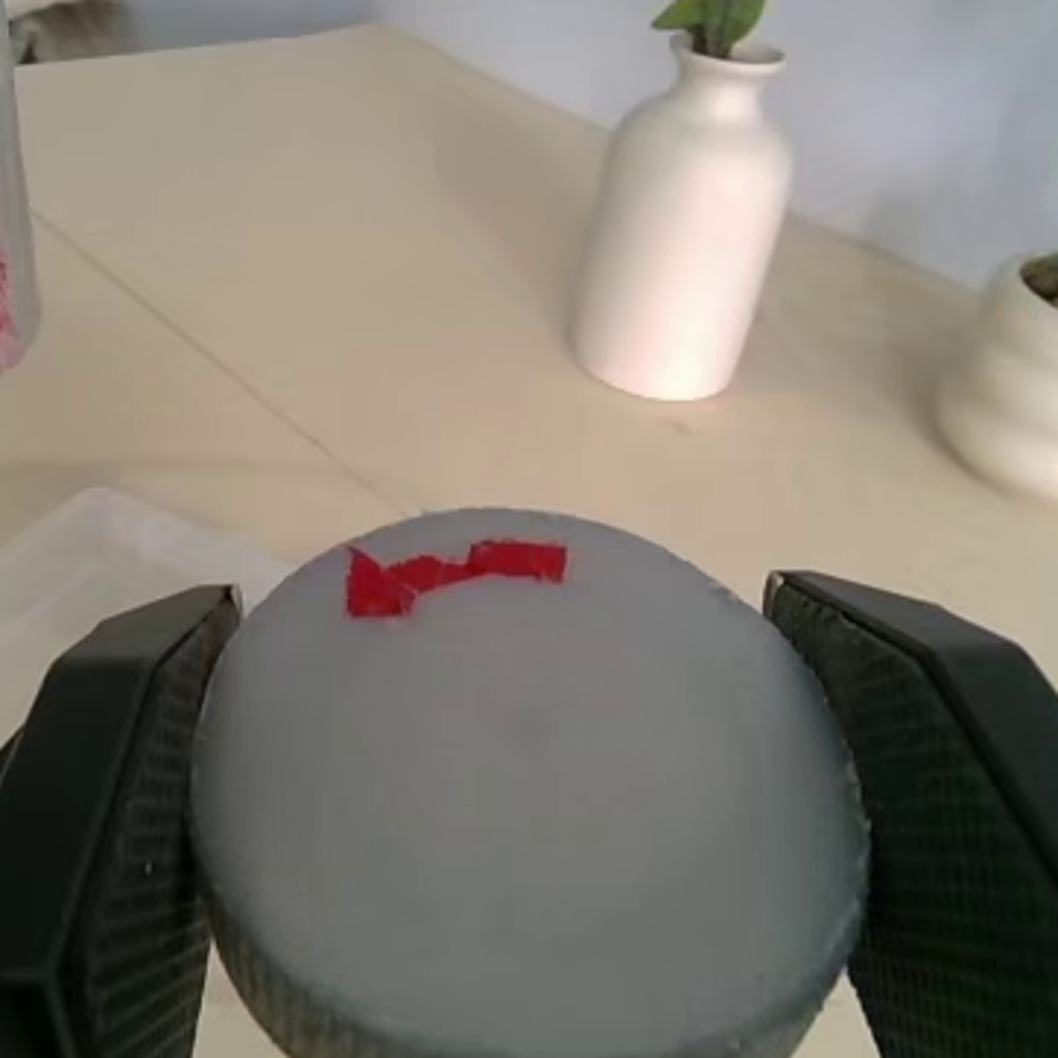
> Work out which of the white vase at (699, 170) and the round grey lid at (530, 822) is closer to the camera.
the round grey lid
